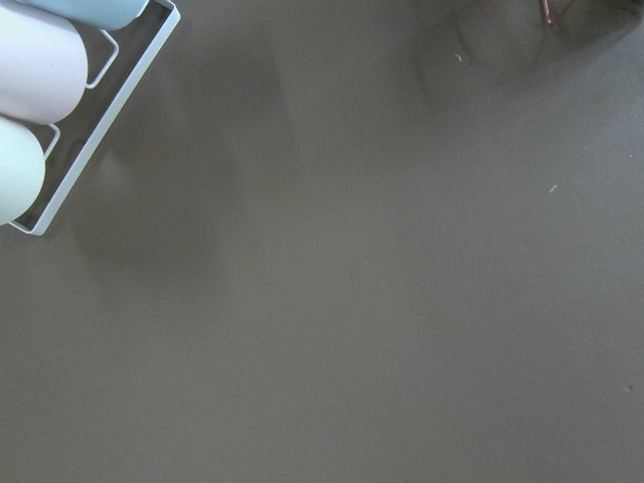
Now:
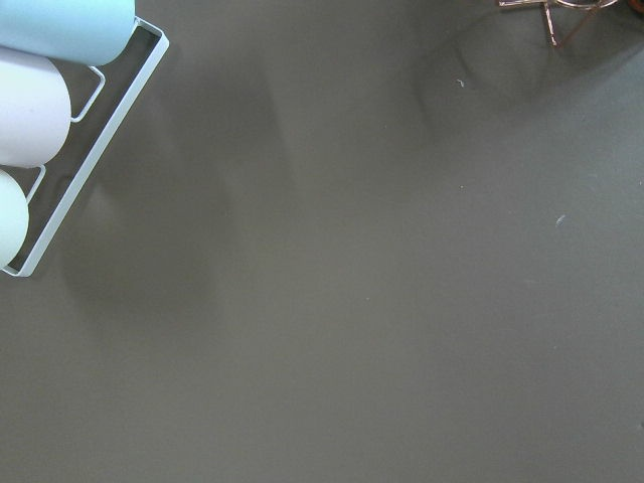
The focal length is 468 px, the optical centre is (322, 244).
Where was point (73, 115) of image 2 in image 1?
[88, 81]
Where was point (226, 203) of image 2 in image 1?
[232, 169]
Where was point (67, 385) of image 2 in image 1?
[76, 340]
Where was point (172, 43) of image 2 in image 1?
[183, 17]
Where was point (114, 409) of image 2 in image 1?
[120, 362]
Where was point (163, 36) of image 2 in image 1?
[175, 9]
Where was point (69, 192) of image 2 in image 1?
[82, 155]
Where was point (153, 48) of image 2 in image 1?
[165, 20]
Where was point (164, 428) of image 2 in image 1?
[168, 382]
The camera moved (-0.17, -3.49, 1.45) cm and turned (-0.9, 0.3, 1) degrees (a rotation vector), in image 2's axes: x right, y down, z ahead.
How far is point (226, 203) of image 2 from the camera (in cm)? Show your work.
Same point in image 1: (232, 169)
Lens distortion: small
With the camera's turn undone = (232, 169) rotated by (0.9, -0.3, -1) degrees = (228, 163)
Shift in y = 163 - 203 = -40 px
Pixels from centre = 163 - 244 = -81 px
Depth = (focal length × move down - pixels from centre × move ahead) / shift = (468 × (-3.49) - (-81) × 1.45) / (-40) = (-1633.32 - (-117.45)) / (-40) = -1515.87 / (-40) = 37.9 cm
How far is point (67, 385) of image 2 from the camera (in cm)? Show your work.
Same point in image 1: (76, 340)
Lens distortion: small
With the camera's turn undone = (76, 340) rotated by (0.9, -0.3, -1) degrees = (75, 337)
Shift in y = 337 - 385 = -48 px
Pixels from centre = 337 - 244 = 93 px
Depth = (focal length × move down - pixels from centre × move ahead) / shift = (468 × (-3.49) - 93 × 1.45) / (-48) = (-1633.32 - 134.85) / (-48) = -1768.17 / (-48) = 36.8 cm
